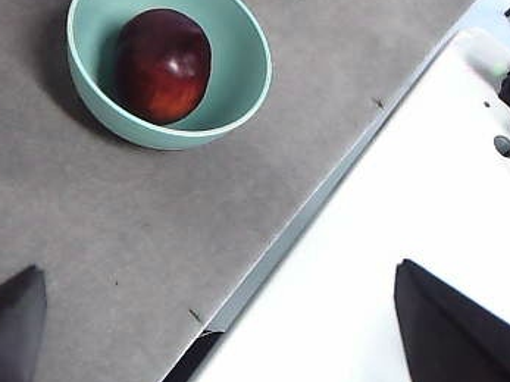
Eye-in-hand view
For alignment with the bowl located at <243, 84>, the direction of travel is right.
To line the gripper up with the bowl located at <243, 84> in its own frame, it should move 1 centimeter right and 5 centimeters down.
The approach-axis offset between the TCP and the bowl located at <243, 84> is 29 centimeters.
